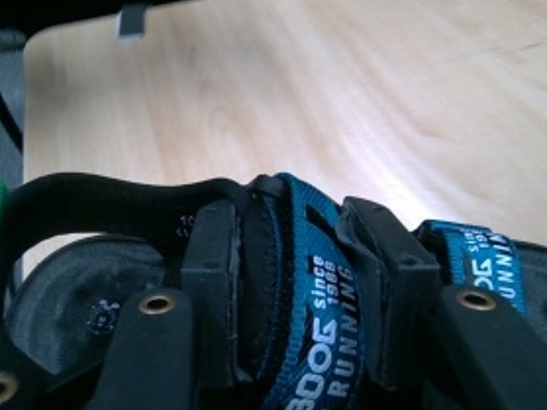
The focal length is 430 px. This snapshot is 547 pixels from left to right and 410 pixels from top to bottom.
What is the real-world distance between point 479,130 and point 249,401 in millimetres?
254

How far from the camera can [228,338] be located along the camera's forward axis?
0.244 ft

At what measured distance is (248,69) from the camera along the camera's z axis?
1.034ft

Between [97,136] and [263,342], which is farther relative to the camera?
[97,136]

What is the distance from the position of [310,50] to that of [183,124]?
121 millimetres

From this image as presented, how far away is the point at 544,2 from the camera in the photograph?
1.208 feet

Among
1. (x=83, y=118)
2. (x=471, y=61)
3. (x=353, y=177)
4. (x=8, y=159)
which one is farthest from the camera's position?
(x=8, y=159)

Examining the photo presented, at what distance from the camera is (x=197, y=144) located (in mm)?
270

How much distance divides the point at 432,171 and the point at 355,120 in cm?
6.0

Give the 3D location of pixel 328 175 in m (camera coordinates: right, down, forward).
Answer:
(0.032, -0.017, 0.255)

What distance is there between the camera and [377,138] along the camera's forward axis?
0.898 ft

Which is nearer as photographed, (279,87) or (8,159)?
(279,87)

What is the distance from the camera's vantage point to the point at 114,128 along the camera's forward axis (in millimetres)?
279

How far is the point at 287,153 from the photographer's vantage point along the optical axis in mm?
265

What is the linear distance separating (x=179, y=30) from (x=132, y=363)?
339 mm

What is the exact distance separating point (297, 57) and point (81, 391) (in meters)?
0.30

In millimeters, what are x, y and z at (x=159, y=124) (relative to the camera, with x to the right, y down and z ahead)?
(-76, -54, 281)

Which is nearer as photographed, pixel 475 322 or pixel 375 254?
pixel 475 322

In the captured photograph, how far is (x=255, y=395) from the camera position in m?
0.08

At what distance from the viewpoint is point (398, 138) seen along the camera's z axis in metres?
0.27

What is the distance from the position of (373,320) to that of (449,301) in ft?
0.06

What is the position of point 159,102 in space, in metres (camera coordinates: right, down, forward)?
(-0.080, -0.071, 0.294)

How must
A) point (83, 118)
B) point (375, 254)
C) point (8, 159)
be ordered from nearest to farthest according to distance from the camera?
point (375, 254), point (83, 118), point (8, 159)
